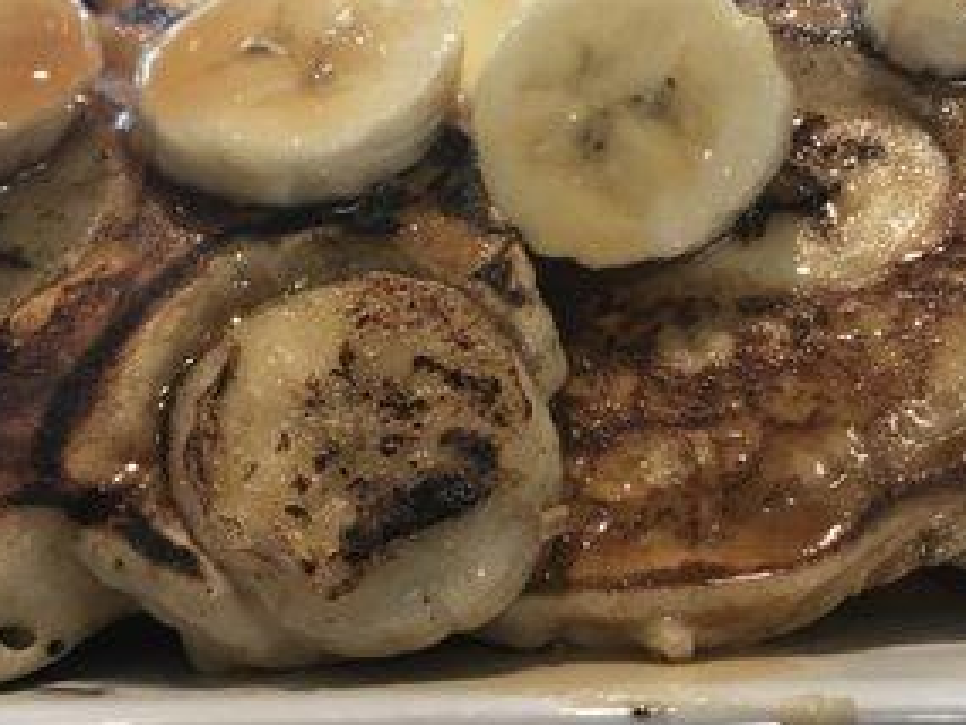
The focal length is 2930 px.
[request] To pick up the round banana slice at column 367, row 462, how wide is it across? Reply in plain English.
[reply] The physical width of the round banana slice at column 367, row 462 comes out to 3.4 cm.
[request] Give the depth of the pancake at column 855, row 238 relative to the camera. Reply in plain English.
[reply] The range from the camera to the pancake at column 855, row 238 is 28.8 cm.
